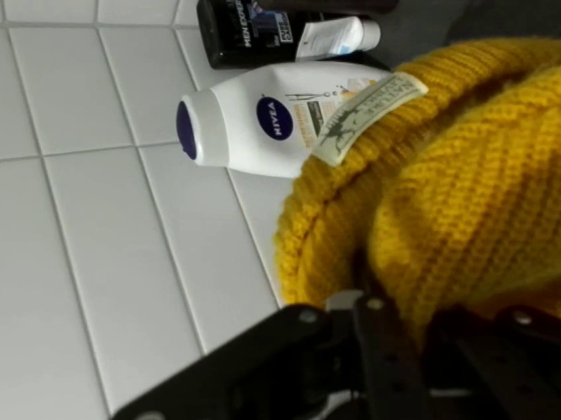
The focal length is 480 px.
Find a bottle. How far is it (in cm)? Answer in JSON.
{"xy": [275, 121], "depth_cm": 42.3}
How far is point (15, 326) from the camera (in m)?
0.34
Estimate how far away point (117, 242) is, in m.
0.39
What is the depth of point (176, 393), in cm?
9.2
